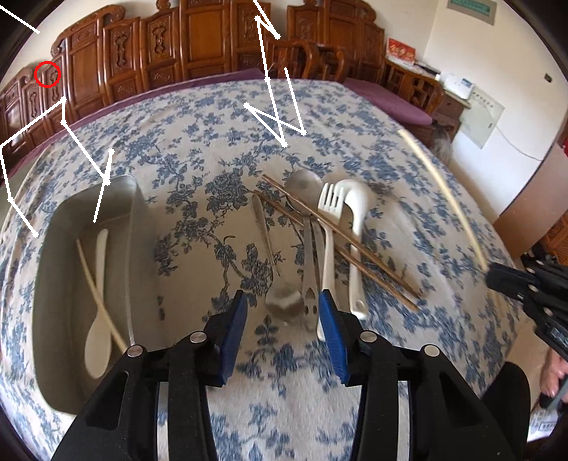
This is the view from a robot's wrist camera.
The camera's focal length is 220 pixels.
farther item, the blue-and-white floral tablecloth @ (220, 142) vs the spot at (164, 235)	blue-and-white floral tablecloth @ (220, 142)
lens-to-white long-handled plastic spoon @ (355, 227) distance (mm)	212
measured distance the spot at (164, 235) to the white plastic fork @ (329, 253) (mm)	161
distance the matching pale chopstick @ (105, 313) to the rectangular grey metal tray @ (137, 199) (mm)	104
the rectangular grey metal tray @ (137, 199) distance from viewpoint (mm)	155
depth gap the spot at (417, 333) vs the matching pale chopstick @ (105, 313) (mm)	32
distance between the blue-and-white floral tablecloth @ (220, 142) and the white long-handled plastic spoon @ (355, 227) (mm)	226
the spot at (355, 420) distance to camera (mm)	121
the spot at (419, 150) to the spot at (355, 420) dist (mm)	468
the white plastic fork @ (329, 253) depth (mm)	192
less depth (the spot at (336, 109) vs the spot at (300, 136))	spot at (300, 136)
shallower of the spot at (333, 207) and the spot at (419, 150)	spot at (333, 207)
